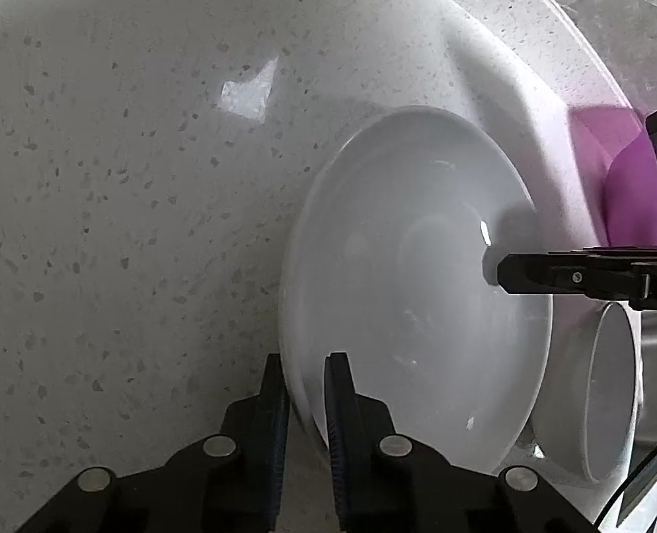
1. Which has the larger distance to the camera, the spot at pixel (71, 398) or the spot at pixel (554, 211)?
the spot at pixel (554, 211)
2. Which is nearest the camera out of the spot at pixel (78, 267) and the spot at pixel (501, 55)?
the spot at pixel (78, 267)
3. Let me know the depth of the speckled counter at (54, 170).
0.134m
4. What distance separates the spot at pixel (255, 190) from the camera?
0.180m
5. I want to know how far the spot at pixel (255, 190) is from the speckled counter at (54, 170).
0.090m
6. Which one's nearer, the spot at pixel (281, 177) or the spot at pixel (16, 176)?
the spot at pixel (16, 176)
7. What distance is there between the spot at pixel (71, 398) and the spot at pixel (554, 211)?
0.376m
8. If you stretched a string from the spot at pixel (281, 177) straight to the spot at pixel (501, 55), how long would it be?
0.275m
